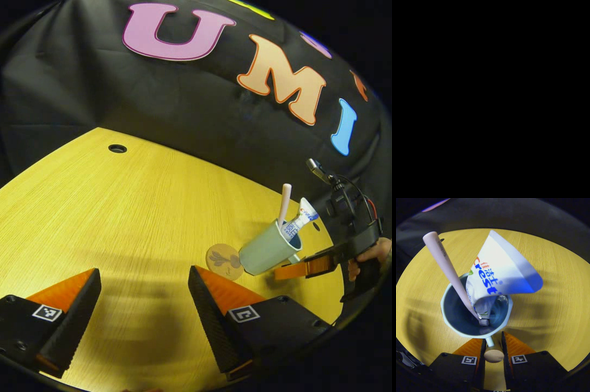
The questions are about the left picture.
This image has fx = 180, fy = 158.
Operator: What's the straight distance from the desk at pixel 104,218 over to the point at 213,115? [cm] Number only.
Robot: 45.3
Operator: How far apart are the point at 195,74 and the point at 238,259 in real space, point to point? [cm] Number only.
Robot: 53.4
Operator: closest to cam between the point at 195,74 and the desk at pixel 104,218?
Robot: desk at pixel 104,218
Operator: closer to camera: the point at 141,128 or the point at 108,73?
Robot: point at 108,73
